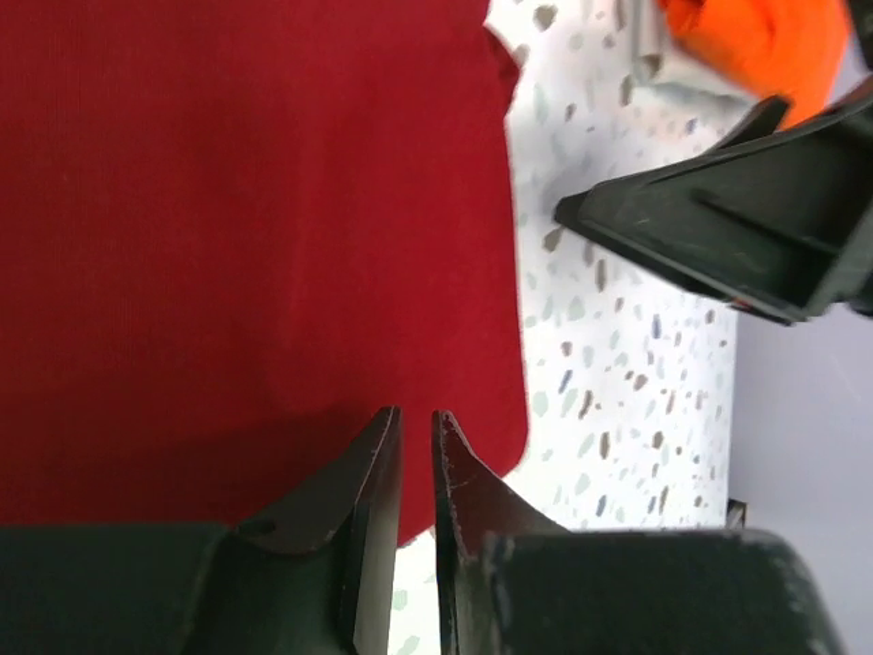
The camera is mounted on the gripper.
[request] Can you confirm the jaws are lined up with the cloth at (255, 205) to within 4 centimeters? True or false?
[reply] false
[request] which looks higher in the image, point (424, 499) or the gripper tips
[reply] In the image, the gripper tips appear higher than point (424, 499).
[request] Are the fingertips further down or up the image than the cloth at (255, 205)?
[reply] In the image, the fingertips appear further down.
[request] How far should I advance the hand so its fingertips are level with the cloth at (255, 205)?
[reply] It's 4.3 centimeters.
